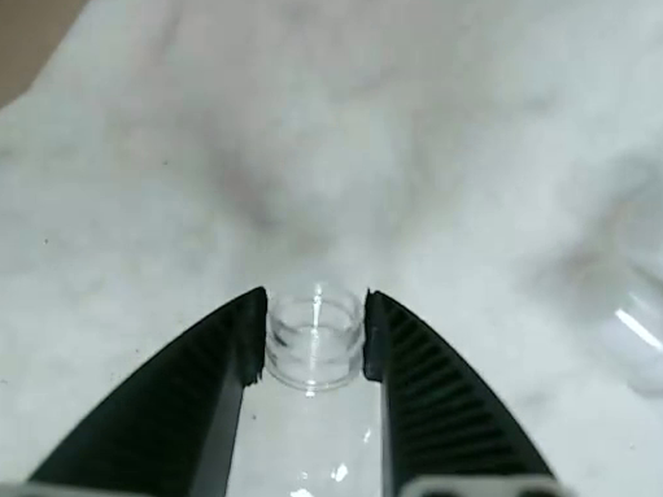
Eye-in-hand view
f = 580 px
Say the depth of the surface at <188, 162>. 13.0 cm
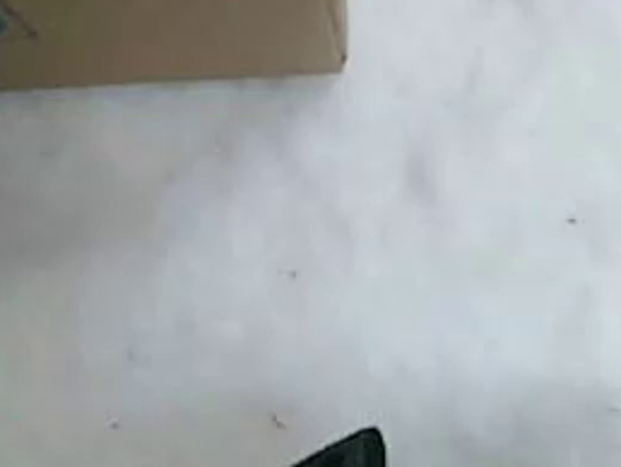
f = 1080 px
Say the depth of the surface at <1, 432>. 17.3 cm
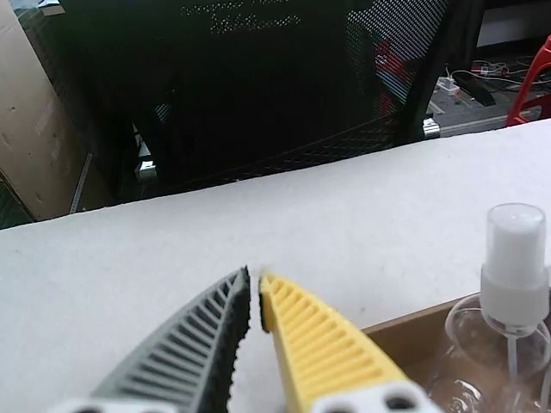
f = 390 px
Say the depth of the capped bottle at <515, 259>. 14.8 cm
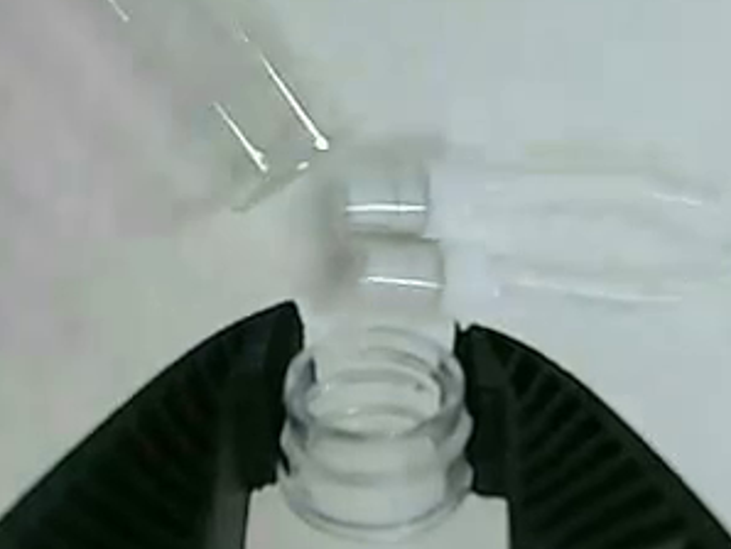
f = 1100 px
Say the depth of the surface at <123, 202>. 30.1 cm
